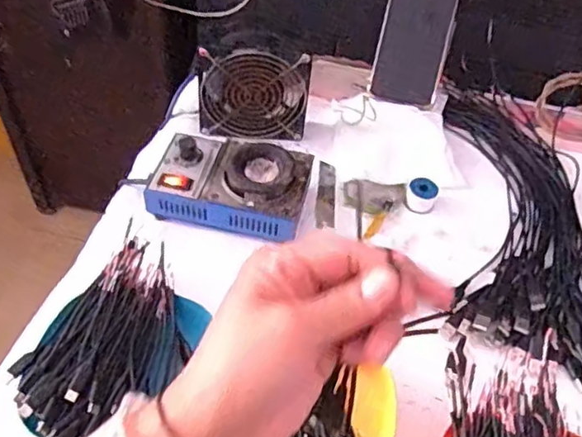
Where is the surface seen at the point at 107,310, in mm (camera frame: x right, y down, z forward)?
(-147, 73, 481)

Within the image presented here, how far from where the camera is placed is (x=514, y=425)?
438 mm

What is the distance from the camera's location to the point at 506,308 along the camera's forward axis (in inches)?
20.96

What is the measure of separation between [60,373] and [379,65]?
477 mm

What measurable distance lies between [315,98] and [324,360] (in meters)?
0.550

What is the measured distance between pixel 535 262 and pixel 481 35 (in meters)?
0.312

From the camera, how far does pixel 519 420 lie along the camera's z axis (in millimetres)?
443

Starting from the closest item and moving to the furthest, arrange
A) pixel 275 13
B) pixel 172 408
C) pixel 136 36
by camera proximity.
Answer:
pixel 172 408, pixel 275 13, pixel 136 36

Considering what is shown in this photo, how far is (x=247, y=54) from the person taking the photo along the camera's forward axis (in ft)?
2.014

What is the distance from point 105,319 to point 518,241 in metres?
0.400

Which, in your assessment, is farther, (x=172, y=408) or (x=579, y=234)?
(x=579, y=234)

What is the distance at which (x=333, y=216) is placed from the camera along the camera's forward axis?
634 mm

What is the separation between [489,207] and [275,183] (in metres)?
0.230

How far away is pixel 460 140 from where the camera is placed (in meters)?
0.686

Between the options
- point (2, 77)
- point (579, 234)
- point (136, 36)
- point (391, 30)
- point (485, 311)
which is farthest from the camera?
point (2, 77)

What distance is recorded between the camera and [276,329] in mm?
263

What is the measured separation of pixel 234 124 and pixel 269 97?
0.179ft

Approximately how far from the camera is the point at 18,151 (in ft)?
3.954

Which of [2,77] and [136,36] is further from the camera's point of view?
[2,77]

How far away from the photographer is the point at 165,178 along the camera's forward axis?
1.897 feet

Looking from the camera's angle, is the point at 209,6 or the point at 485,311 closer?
the point at 485,311

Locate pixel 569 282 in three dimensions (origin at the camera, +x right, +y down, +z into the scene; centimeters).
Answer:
(25.8, 6.0, 56.4)

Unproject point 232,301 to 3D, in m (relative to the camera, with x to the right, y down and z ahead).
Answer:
(-0.028, 0.039, 0.286)
